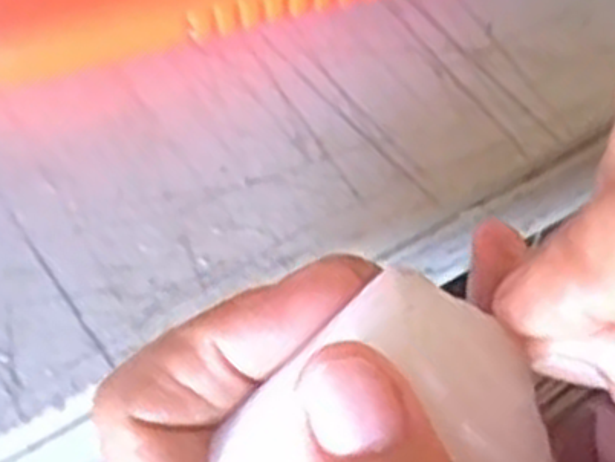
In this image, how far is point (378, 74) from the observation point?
0.870 feet

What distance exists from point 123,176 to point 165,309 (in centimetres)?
3.2

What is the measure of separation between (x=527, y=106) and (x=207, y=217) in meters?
0.08

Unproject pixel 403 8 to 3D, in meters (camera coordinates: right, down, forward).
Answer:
(0.023, -0.052, 0.271)

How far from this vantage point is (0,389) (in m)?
0.24

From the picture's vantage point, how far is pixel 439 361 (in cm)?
16.7

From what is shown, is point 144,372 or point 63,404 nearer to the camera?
point 144,372

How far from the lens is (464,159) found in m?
0.26

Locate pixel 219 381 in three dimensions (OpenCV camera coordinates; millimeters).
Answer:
(-14, 24, 186)

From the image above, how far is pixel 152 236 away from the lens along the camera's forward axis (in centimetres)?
25.0

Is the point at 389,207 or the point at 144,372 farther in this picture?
the point at 389,207

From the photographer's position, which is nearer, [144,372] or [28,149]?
[144,372]

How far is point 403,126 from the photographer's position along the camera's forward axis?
10.28 inches

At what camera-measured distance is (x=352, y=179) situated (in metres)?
0.26

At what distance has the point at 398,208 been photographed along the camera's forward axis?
10.01 inches

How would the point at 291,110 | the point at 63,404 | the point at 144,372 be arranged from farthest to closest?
the point at 291,110
the point at 63,404
the point at 144,372

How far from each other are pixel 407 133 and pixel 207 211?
48 mm

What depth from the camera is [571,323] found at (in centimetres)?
16.4

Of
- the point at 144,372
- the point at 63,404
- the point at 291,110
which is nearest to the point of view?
the point at 144,372

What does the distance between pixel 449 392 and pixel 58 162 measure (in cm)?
12.3

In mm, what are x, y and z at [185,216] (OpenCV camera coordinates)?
(-26, -3, 252)

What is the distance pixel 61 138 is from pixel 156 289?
0.137 feet

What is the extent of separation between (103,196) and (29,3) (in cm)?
4.5
